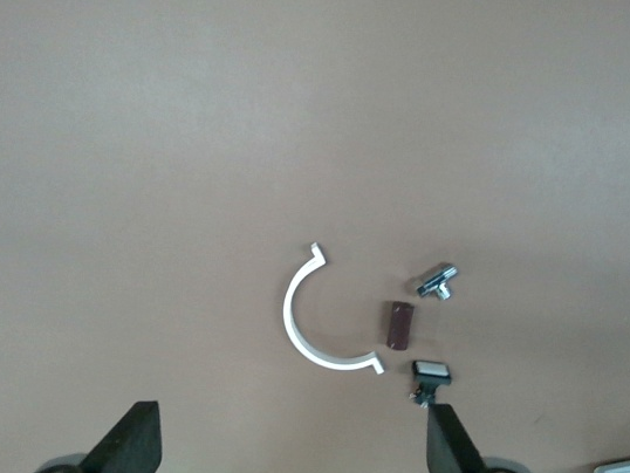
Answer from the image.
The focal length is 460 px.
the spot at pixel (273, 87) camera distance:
58.5 centimetres
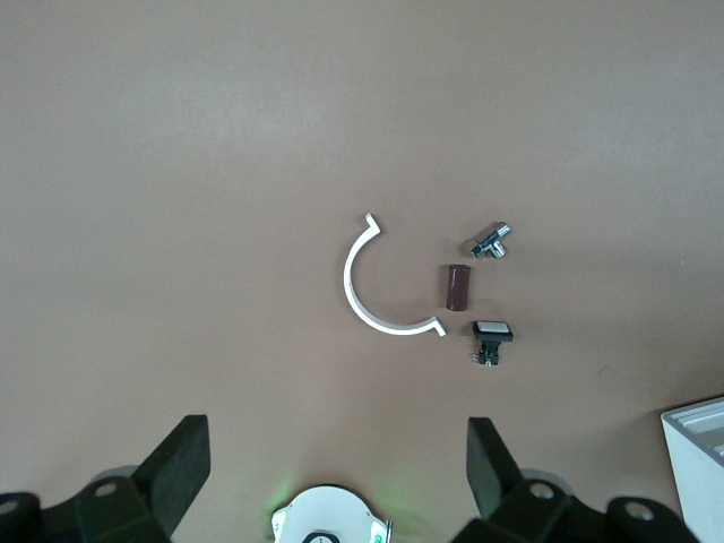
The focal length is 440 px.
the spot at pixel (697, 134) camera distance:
56.0 centimetres
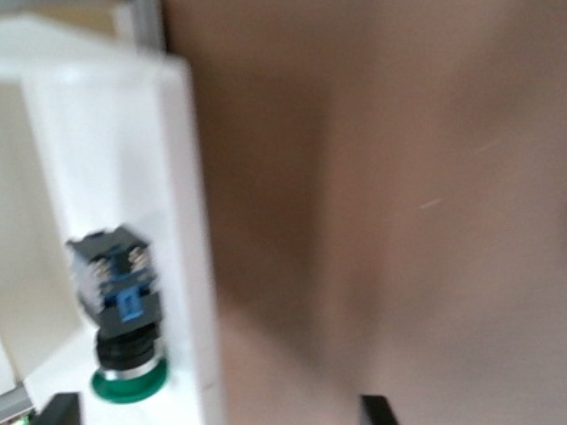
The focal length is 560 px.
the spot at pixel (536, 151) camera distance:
17.9 centimetres
